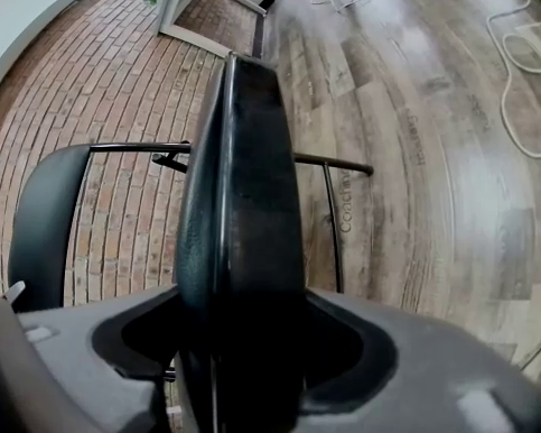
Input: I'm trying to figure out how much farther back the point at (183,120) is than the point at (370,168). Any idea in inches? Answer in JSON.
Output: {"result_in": 8.7}
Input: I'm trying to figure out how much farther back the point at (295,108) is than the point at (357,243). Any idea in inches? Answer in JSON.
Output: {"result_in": 9.7}
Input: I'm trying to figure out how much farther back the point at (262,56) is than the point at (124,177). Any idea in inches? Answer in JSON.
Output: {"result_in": 19.9}
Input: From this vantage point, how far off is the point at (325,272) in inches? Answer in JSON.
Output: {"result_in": 20.7}
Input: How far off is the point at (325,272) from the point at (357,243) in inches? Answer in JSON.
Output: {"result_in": 5.3}
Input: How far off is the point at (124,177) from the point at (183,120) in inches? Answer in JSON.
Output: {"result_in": 15.3}
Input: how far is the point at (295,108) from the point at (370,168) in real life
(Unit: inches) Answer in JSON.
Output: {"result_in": 18.9}
